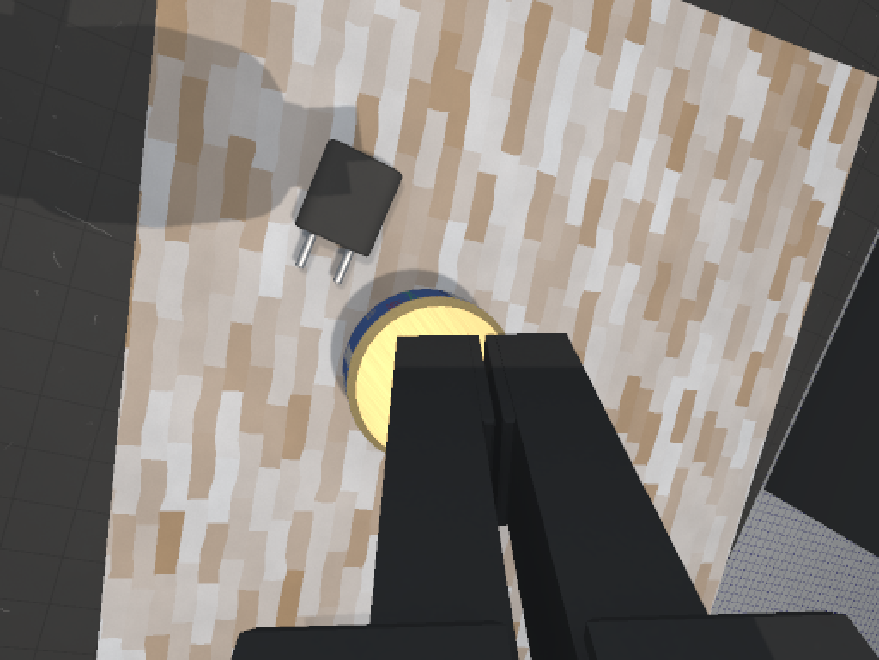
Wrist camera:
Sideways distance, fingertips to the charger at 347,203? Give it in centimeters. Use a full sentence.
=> In the left-right direction, the charger at 347,203 is displaced from the claw by 4.6 centimeters to the left.
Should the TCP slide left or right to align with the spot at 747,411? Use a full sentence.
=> Relative to my fingers, the spot at 747,411 is on my right.
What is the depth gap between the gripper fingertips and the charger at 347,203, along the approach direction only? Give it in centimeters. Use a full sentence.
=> The gripper's remaining advance to be level with the charger at 347,203 is 15.1 centimeters.
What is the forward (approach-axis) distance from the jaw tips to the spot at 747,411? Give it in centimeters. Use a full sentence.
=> The fingertips would draw level with the spot at 747,411 after a forward move of 18.5 centimeters.
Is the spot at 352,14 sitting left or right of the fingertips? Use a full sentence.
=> Horizontally, the spot at 352,14 is offset from the gripper to the left.
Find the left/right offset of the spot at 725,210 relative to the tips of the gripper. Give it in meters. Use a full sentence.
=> Seen from the wrist camera, the spot at 725,210 is offset from the fingertips by 0.169 meters to the right.
